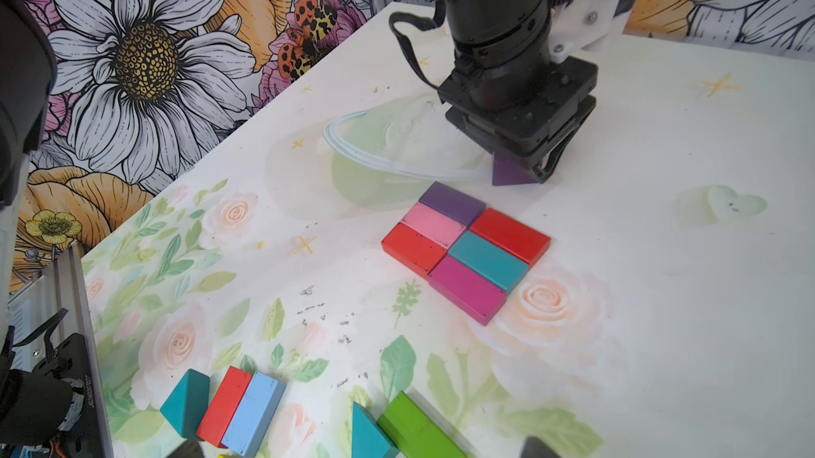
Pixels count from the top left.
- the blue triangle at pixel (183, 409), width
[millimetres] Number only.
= 34
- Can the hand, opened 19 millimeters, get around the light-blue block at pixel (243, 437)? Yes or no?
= No
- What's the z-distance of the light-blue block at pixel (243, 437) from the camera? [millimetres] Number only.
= 264
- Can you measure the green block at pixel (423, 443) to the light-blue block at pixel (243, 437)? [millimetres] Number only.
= 148
